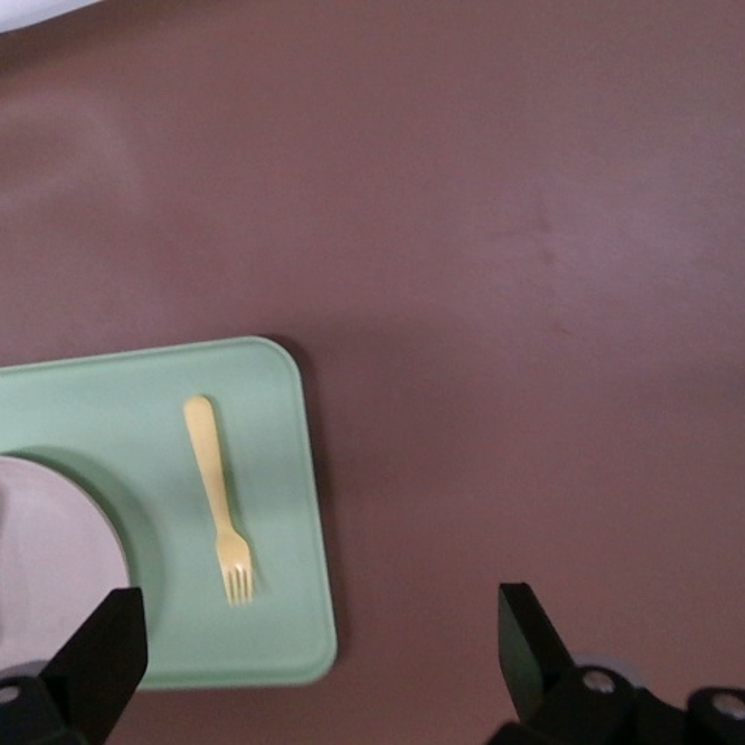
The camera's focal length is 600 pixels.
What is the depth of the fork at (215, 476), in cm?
46.2
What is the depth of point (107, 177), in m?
0.435
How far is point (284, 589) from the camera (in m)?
0.457
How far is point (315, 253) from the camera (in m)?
0.423
